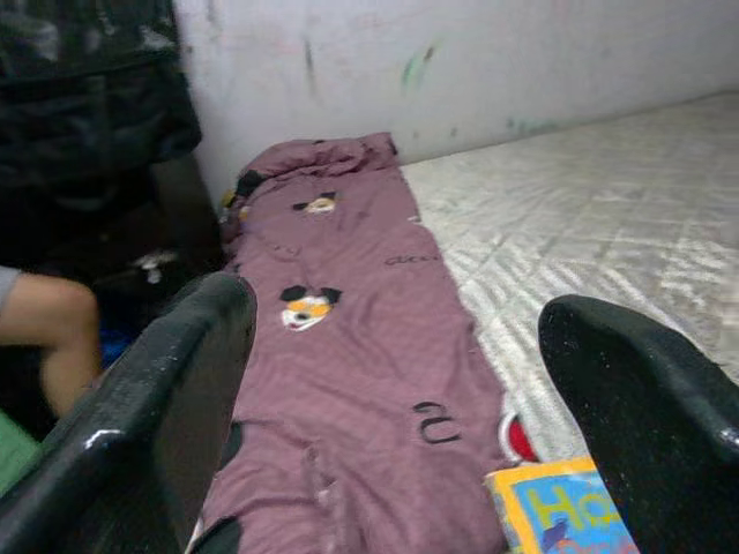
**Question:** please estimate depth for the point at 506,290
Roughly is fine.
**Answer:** 773mm

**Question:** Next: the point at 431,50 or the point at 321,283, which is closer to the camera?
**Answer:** the point at 321,283

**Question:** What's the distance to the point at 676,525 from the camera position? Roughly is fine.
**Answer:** 64mm

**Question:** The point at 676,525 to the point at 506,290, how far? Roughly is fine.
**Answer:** 731mm

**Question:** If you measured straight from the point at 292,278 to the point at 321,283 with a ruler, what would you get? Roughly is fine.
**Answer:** 71mm

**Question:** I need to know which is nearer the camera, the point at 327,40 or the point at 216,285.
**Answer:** the point at 216,285

